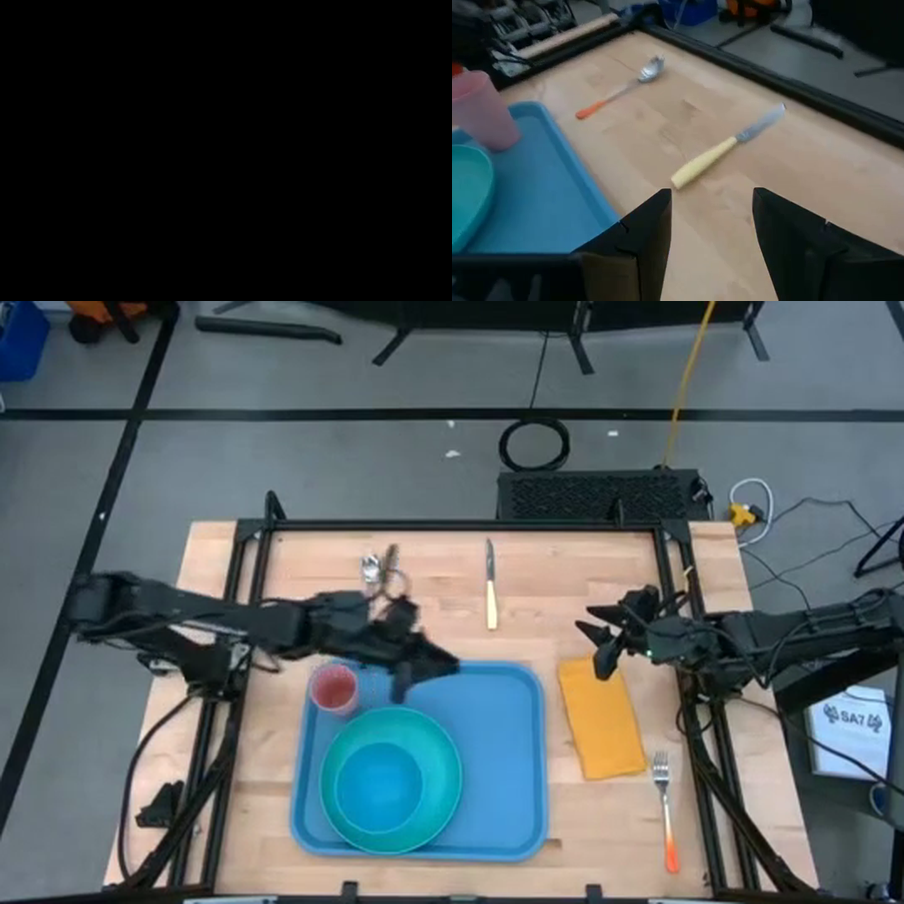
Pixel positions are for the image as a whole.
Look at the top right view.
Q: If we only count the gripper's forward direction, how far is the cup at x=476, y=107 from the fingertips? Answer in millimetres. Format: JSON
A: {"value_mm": 280}
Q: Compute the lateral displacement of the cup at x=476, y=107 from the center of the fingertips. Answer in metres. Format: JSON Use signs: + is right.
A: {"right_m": -0.306}
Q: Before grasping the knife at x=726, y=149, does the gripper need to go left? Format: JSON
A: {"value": false}
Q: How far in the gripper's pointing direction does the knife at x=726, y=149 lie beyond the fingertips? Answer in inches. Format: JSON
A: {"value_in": 10.0}
